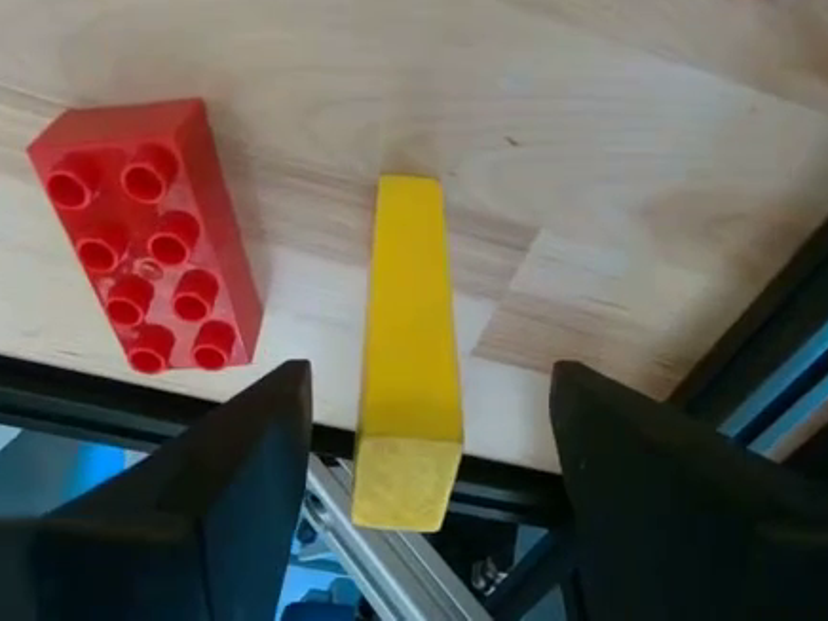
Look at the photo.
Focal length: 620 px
- width of the red block (cm): 4
- the red block length (cm): 6
